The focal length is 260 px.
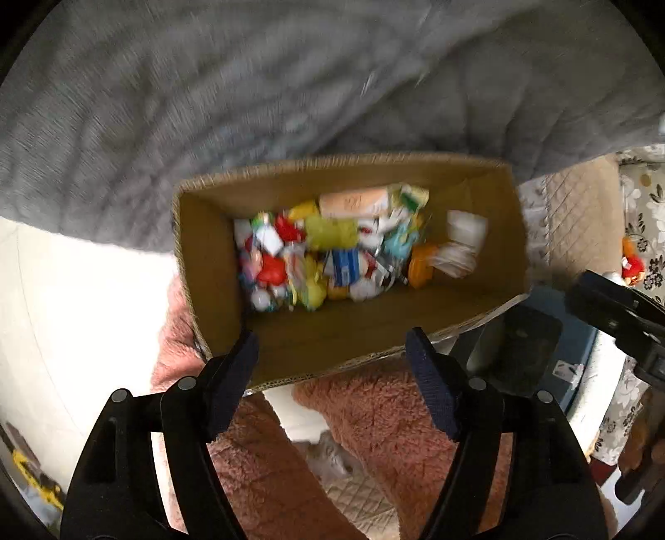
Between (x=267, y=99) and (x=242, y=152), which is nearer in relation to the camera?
(x=267, y=99)

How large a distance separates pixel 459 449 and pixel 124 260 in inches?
26.76

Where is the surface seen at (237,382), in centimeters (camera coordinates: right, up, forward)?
(-3.7, -4.4, 8.8)

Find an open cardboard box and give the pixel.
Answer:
[216, 258]

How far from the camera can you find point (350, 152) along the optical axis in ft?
0.703

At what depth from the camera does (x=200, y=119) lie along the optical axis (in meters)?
0.128

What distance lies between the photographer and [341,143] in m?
0.192

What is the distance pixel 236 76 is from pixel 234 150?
8.7 cm

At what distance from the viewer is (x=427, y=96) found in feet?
0.437

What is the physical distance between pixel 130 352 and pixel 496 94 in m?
0.812

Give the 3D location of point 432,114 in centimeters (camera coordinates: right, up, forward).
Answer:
(7.6, 11.9, 15.9)

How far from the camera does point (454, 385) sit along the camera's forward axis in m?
0.069

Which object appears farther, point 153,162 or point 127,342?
point 127,342

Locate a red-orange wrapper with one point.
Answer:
(632,258)

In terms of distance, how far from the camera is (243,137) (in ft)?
0.531

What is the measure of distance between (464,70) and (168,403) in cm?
20.2

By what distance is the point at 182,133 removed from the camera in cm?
13.7

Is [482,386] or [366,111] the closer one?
[482,386]

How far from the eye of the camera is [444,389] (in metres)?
0.070
